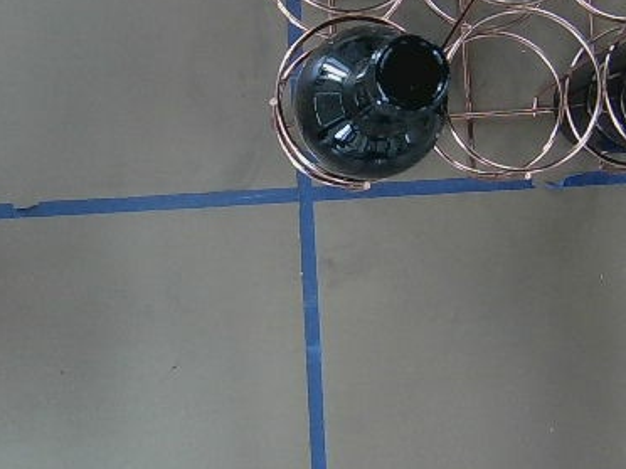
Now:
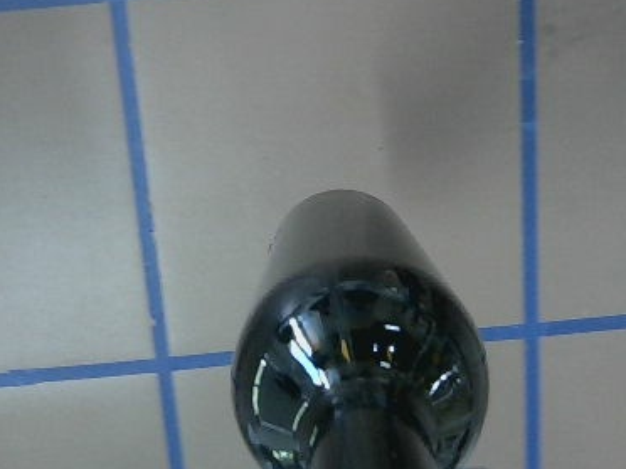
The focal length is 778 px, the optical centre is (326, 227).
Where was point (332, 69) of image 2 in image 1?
[128, 293]
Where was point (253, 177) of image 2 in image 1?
[49, 391]
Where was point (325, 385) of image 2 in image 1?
out of view
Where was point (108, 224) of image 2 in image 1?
out of view
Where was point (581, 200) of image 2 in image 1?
[364, 420]
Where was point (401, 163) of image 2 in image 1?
[192, 382]
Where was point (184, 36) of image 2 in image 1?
out of view
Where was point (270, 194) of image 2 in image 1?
[65, 408]
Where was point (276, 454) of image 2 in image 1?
out of view
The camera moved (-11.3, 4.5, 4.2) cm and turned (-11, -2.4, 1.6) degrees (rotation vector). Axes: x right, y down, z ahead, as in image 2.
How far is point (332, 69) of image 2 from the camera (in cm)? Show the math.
In image 1: (128, 293)
Lens distortion: small
With the camera's turn undone = (128, 293) rotated by (11, 2.4, -1.6) degrees = (162, 148)
Parallax in x = 162 − 332 = -170 px
Pixels from centre = 162 − 326 = -164 px
Depth = (focal length × move right − pixels from centre × move ahead) ÷ parallax = (778 × (-11.3) − (-164) × 4.2) ÷ (-170) = (-8791.4 − (-688.8)) ÷ (-170) = -8102.6 ÷ (-170) = 47.7 cm
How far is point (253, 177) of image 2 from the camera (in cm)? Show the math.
In image 1: (49, 391)
Lens distortion: small
With the camera's turn undone = (49, 391) rotated by (11, 2.4, -1.6) degrees = (93, 245)
Parallax in x = 93 − 253 = -160 px
Pixels from centre = 93 − 326 = -233 px
Depth = (focal length × move right − pixels from centre × move ahead) ÷ parallax = (778 × (-11.3) − (-233) × 4.2) ÷ (-160) = (-8791.4 − (-978.6)) ÷ (-160) = -7812.8 ÷ (-160) = 48.8 cm
